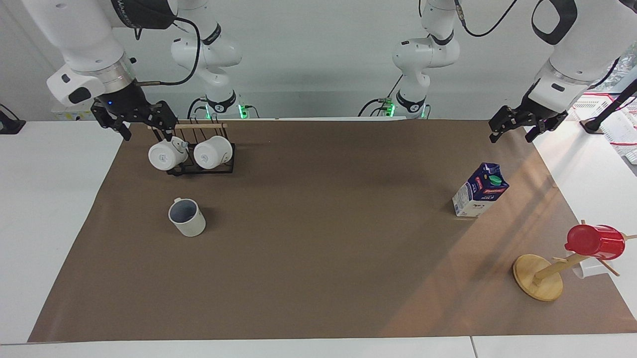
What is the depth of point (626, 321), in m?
0.827
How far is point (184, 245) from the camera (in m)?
0.922
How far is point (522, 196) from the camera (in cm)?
105.1
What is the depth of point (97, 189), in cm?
103.0
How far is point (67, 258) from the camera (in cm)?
88.6
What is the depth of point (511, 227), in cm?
97.8
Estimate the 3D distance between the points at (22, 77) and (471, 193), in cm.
234.8
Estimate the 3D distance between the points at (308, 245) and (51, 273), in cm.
73.0
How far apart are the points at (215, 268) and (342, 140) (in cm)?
64.2
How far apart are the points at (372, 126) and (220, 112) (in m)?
0.639
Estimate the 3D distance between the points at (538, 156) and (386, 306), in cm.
85.1
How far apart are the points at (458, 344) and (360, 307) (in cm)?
25.9
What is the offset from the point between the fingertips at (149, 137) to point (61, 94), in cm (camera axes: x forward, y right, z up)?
-20.2, -2.7, 4.2
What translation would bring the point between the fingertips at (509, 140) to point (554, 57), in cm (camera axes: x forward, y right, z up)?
-18.2, -3.1, 13.0
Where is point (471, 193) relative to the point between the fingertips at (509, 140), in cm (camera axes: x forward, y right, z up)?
18.0, -0.4, -13.9
